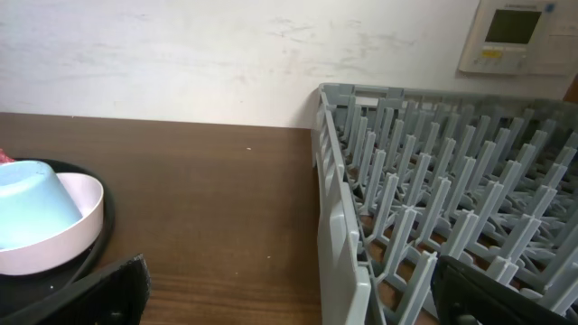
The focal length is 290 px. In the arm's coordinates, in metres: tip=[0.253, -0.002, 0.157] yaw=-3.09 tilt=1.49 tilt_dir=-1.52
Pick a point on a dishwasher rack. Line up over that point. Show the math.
Dishwasher rack: at (422, 162)
Spot straight below the gripper: below the image
Gap right in the image ≈ 0.172 m
Gap up in the image ≈ 0.251 m
Image right, in the arm's axes = (cos(yaw), sin(yaw)) = (cos(-3.09), sin(-3.09)) = (-0.999, -0.052)
Image up, in the arm's axes = (-sin(yaw), cos(yaw)) = (0.052, -0.999)
Move = gap right * image right + gap up * image up = 0.172 * (-0.999, -0.052) + 0.251 * (0.052, -0.999) = (-0.159, -0.260) m
Target = tip + move = (0.253, -0.002) + (-0.159, -0.260) = (0.094, -0.262) m
Length of the move = sqrt((-0.159)^2 + (-0.260)^2) = 0.305 m
Lined up before the move (within 0.02 m)? 0.305 >= 0.02, so no
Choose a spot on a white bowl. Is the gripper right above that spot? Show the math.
White bowl: at (27, 260)
Spot straight below the gripper: below the image
Gap right in the image ≈ -0.224 m
Gap up in the image ≈ 0.115 m
Image right, in the arm's axes = (cos(yaw), sin(yaw)) = (cos(-3.09), sin(-3.09)) = (-0.999, -0.052)
Image up, in the arm's axes = (-sin(yaw), cos(yaw)) = (0.052, -0.999)
Move = gap right * image right + gap up * image up = -0.224 * (-0.999, -0.052) + 0.115 * (0.052, -0.999) = (0.230, -0.103) m
Target = tip + move = (0.253, -0.002) + (0.230, -0.103) = (0.483, -0.105) m
Length of the move = sqrt(0.230^2 + (-0.103)^2) = 0.252 m
Lined up (within 0.02 m)? 0.252 >= 0.02, so no
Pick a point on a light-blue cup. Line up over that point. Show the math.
Light-blue cup: at (39, 210)
Spot straight below the gripper: below the image
Gap right in the image ≈ -0.221 m
Gap up in the image ≈ 0.142 m
Image right, in the arm's axes = (cos(yaw), sin(yaw)) = (cos(-3.09), sin(-3.09)) = (-0.999, -0.052)
Image up, in the arm's axes = (-sin(yaw), cos(yaw)) = (0.052, -0.999)
Move = gap right * image right + gap up * image up = -0.221 * (-0.999, -0.052) + 0.142 * (0.052, -0.999) = (0.228, -0.130) m
Target = tip + move = (0.253, -0.002) + (0.228, -0.130) = (0.481, -0.132) m
Length of the move = sqrt(0.228^2 + (-0.130)^2) = 0.262 m
Lined up before the move (within 0.02 m)? 0.262 >= 0.02, so no
